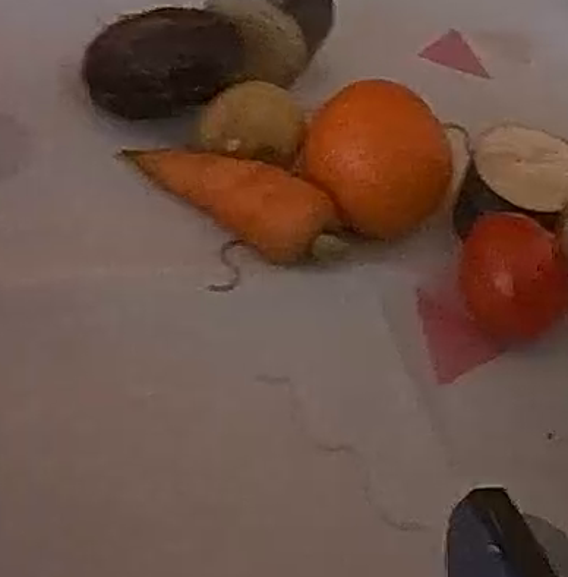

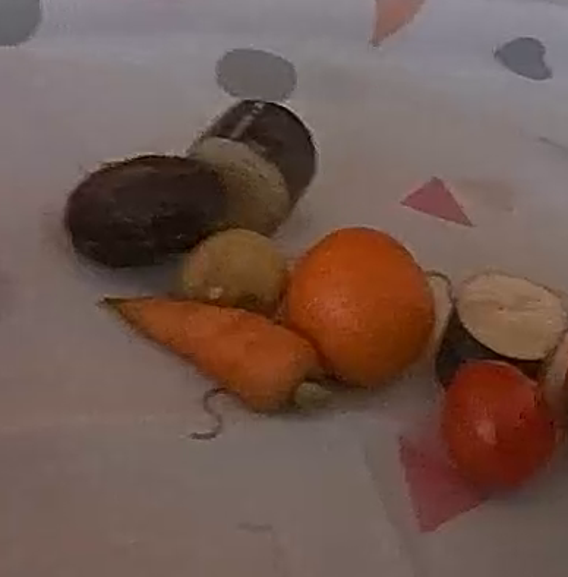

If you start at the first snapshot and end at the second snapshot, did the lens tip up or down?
up

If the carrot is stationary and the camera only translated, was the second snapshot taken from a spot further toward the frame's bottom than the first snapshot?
no

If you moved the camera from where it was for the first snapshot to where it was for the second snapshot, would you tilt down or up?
up

